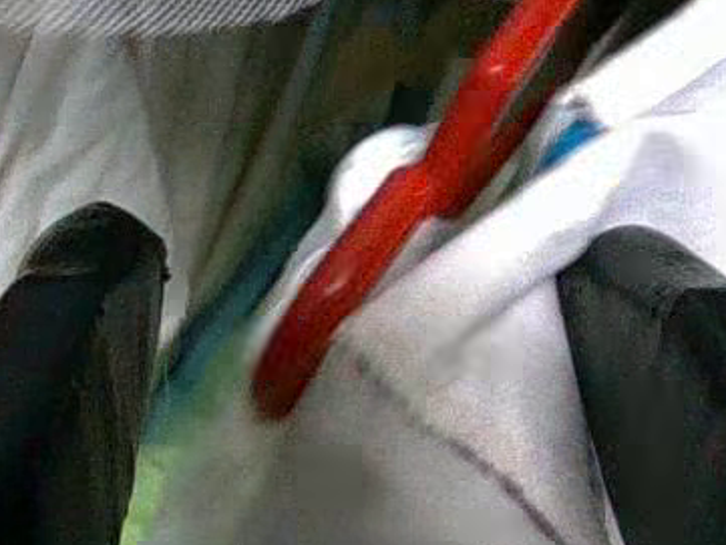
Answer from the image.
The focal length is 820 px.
If I'm looking through this camera, how far away is the point at (304, 411) (millimeters)?
100 millimeters.
The point at (632, 391) is how far from the point at (336, 314) (millimeters)?
34 millimeters.
What's the camera-distance offset of the point at (694, 67) beyond the point at (632, 391) (millimeters)?
26 millimeters.
Please give distance of the point at (708, 467) from the point at (612, 284). Measure in millimeters.
22 millimeters.
Please compute the straight-line distance between the point at (304, 411) and the point at (421, 141). Measure in millimeters.
37 millimeters.
Please identify which of the point at (336, 314) and the point at (708, 467) is nearest the camera.
The point at (708, 467).
What's the camera's distance to the point at (612, 284) (millimeters)?
88 millimeters.
Range to the point at (421, 141) (millimeters)?
103 millimeters.
